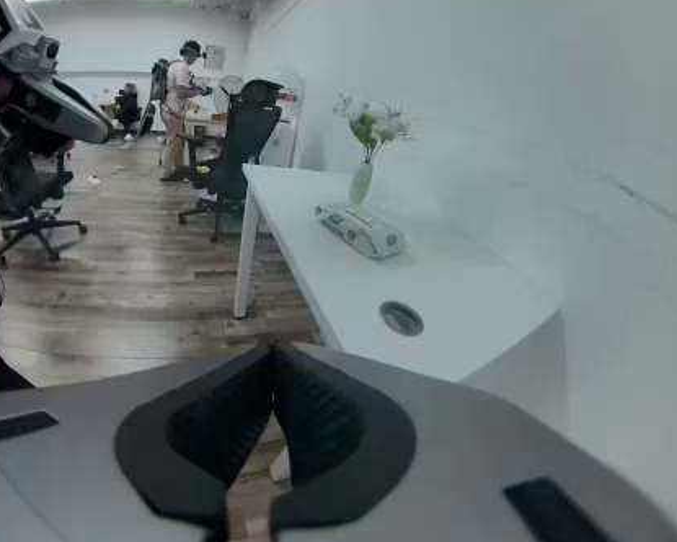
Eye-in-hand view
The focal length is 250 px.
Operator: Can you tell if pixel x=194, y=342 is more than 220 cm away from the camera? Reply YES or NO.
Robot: NO
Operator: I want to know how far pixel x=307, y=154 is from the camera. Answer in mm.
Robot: 1820 mm
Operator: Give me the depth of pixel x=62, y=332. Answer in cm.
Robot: 73.6 cm
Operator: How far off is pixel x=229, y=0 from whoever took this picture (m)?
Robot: 2.819 m
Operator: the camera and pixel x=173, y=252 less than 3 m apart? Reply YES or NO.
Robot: YES
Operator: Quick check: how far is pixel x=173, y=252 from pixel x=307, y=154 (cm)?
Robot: 129.8 cm
